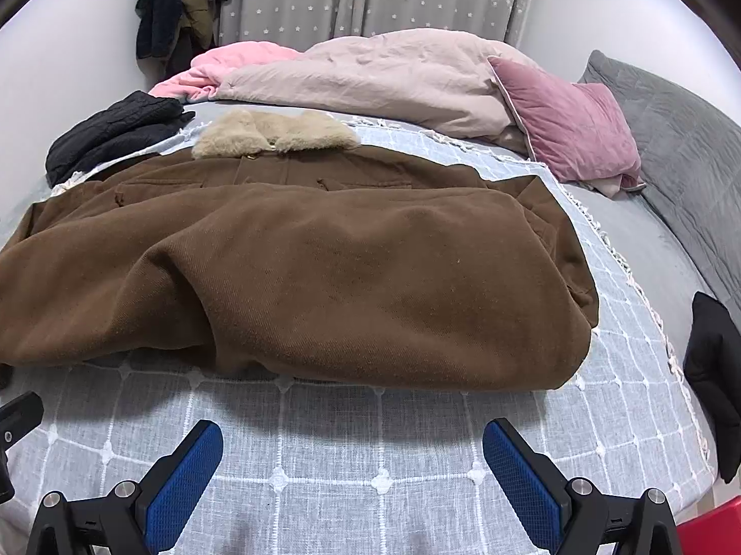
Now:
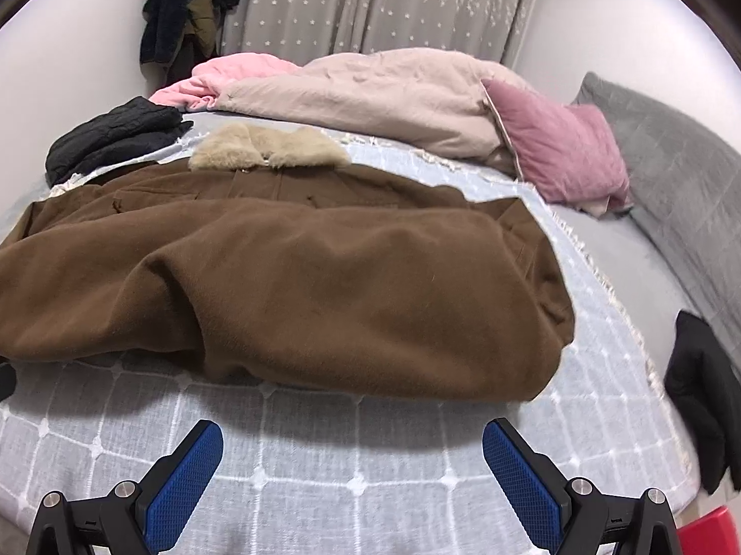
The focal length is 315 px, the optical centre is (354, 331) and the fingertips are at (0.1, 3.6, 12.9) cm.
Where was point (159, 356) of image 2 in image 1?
[168, 354]
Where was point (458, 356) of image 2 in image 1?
[487, 343]
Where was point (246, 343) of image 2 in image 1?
[260, 337]
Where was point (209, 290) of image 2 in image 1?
[216, 282]
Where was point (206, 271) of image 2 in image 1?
[213, 261]
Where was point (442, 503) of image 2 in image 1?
[470, 498]
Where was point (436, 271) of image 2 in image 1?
[461, 254]
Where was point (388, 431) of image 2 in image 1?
[412, 424]
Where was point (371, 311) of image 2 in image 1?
[393, 297]
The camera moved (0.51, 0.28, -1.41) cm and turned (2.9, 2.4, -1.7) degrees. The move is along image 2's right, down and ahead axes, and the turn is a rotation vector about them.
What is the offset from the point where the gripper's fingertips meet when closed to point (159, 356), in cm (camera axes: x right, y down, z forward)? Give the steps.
Match in image 1: (168, 354)
Lens distortion: too large to triangulate
Depth ~ 22.2 cm
Right of the camera ~ -16.0 cm
Down from the camera ~ 2.1 cm
From the fingertips = (right, down, depth) - fingertips = (-16.0, 2.1, 22.2) - (0.1, 3.6, 12.9) = (-16.1, -1.5, 9.3) cm
If I closed now, would that point be between the fingertips? no
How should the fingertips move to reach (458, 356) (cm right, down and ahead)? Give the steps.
Match in image 1: (487, 343)
Lens distortion: too large to triangulate
Depth ~ 20.2 cm
Right of the camera ~ 7.0 cm
Down from the camera ~ 1.7 cm
From the fingertips = (right, down, depth) - fingertips = (7.0, 1.7, 20.2) - (0.1, 3.6, 12.9) = (6.9, -1.9, 7.3) cm
If I closed now, would that point be between the fingertips? no
